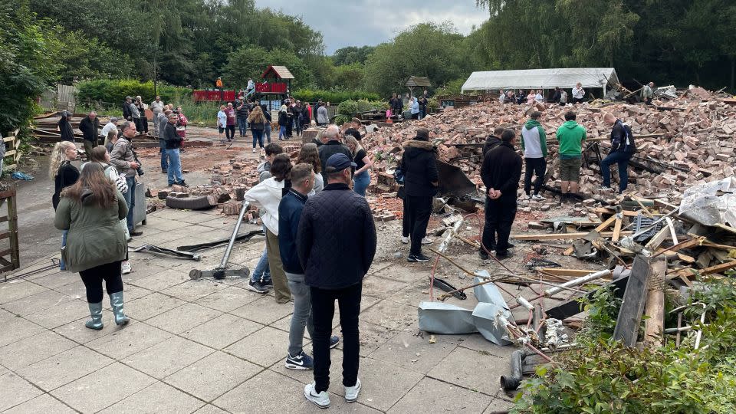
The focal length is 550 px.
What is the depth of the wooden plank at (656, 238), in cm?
655.1
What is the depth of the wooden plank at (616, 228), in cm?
742.6
